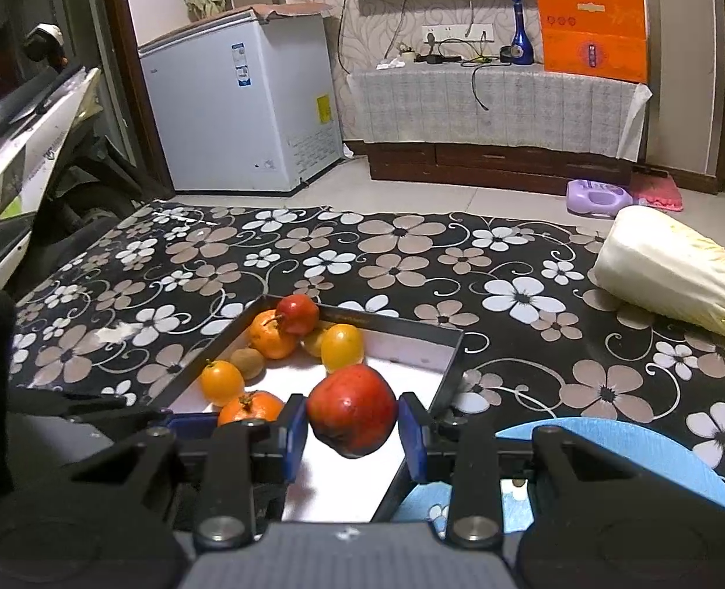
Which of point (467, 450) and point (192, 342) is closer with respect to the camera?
point (467, 450)

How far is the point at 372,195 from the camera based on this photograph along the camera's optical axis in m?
1.826

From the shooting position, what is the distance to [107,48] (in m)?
1.761

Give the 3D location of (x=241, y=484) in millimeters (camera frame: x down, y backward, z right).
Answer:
(32, -66, -20)

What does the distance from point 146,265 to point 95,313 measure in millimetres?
110

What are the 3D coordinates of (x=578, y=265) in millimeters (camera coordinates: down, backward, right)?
(-30, -410, 224)

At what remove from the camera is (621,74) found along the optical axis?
1.229 metres

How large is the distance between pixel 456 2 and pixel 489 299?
1907 mm

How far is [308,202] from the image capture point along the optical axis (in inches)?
72.84

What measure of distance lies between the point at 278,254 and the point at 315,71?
1762 millimetres

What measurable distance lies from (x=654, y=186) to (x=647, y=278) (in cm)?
166.7

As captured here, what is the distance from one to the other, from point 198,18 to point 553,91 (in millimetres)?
1960

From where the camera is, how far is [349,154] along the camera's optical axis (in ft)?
7.629

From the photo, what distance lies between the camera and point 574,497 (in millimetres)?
60

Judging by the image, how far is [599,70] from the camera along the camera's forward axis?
127.0 cm

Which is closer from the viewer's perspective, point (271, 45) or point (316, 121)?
point (271, 45)

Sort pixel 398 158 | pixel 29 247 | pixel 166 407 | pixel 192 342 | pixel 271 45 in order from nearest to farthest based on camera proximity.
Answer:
pixel 166 407
pixel 192 342
pixel 29 247
pixel 271 45
pixel 398 158

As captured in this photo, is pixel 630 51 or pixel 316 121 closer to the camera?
pixel 630 51

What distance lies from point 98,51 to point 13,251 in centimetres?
163.0

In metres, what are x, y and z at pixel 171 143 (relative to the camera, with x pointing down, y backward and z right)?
(-0.806, -2.050, -1.013)

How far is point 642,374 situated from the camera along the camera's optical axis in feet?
0.915

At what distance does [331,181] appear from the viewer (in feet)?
6.673

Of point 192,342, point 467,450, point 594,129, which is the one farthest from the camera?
point 594,129
